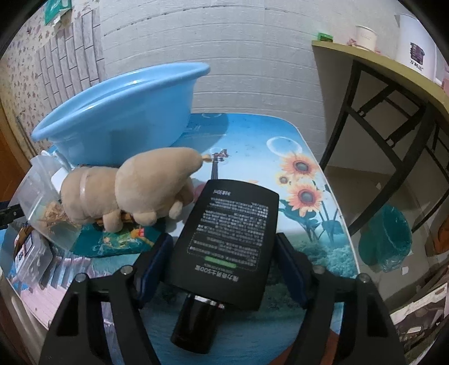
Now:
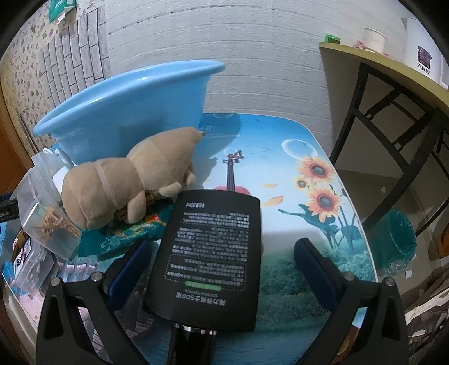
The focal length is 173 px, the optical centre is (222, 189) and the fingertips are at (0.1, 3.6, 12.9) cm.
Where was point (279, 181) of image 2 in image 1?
[261, 177]
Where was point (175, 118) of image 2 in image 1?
[163, 121]
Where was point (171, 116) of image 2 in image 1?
[158, 120]
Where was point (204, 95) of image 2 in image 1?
[193, 97]
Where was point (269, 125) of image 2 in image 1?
[256, 123]
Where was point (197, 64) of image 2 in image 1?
[184, 68]
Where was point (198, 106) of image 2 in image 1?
[185, 108]
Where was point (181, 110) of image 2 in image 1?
[169, 114]
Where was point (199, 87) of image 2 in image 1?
[185, 90]
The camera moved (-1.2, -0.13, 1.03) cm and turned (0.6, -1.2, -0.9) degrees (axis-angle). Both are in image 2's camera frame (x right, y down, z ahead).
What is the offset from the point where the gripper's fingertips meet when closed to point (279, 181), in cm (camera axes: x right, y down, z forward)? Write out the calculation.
In image 1: (261, 177)
Lens distortion: too large to triangulate
Depth ~ 16.1 cm
Right of the camera ~ 5.5 cm
Down from the camera ~ -0.8 cm
Offset = (right, down, depth) - fingertips = (5.5, -0.8, 16.1) - (0.1, 3.6, 12.9) = (5.4, -4.4, 3.2) cm
Between the fingers? no
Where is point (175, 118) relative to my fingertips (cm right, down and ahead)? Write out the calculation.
In image 1: (163, 121)
Lens distortion: too large to triangulate
Depth ~ 14.8 cm
Right of the camera ~ -4.4 cm
Down from the camera ~ -6.7 cm
Offset = (right, down, depth) - fingertips = (-4.4, -6.7, 14.8) - (0.1, 3.6, 12.9) = (-4.5, -10.3, 1.9) cm
Between the fingers? no
